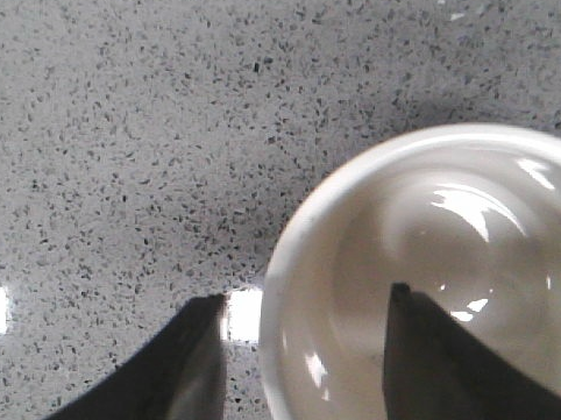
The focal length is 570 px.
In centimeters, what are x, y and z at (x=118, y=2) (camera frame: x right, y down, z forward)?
(-6.4, -8.2, 22.8)

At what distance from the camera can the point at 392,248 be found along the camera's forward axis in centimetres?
20.9

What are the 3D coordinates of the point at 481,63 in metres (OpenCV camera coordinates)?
(0.073, -0.053, 0.204)

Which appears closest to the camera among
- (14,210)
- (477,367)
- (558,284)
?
(477,367)

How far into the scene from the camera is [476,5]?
0.204 meters

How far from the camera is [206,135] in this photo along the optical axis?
0.731 ft

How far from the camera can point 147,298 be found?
0.748 feet

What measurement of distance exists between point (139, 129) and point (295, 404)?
0.135 m

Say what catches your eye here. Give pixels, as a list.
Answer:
- mug [314, 294]

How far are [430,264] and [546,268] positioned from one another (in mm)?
40

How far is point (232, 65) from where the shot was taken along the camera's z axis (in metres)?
0.221

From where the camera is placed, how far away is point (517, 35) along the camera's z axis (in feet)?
0.662

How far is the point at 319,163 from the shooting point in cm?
21.5

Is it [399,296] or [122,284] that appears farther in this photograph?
[122,284]

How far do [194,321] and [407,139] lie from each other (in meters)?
0.060

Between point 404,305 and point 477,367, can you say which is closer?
point 477,367

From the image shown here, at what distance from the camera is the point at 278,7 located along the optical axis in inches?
8.55

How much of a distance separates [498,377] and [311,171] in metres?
0.140
